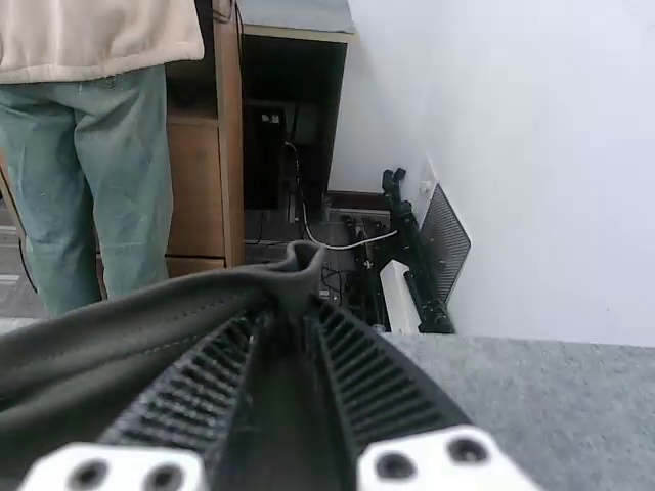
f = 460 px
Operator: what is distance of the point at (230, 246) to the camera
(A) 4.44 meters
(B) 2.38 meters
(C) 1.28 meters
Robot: C
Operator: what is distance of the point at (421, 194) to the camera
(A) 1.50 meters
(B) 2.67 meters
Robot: A
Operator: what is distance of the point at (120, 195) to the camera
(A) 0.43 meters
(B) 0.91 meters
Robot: B
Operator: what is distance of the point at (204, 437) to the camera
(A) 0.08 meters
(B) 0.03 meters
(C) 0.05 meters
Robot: A
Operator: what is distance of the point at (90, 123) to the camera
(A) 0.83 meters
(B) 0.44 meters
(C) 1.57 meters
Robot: A
